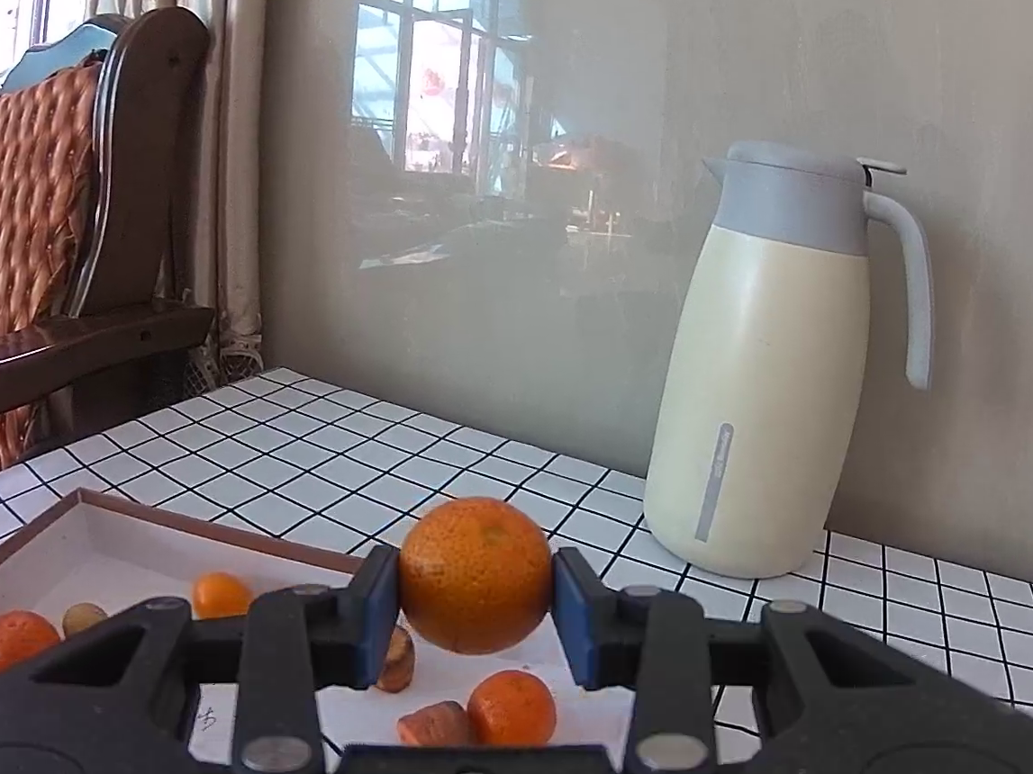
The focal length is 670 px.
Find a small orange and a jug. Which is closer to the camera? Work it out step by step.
Small orange: pixel (475, 565), depth ≈ 13.1 cm
Jug: pixel (770, 346), depth ≈ 36.5 cm
Depths: 13.1 < 36.5
Closer to the camera: small orange
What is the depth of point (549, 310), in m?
0.588
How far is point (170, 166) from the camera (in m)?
0.648
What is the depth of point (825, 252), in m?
0.344
